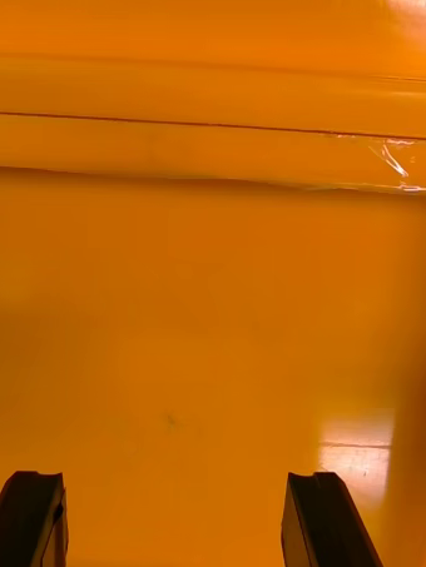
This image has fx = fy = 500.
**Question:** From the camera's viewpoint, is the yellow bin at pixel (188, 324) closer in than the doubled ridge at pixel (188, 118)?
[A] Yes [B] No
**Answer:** B

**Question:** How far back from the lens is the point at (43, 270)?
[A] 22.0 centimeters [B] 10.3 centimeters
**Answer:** A

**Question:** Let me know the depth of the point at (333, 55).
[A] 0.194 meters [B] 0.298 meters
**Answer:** A

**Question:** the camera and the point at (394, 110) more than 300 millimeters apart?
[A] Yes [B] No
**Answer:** B

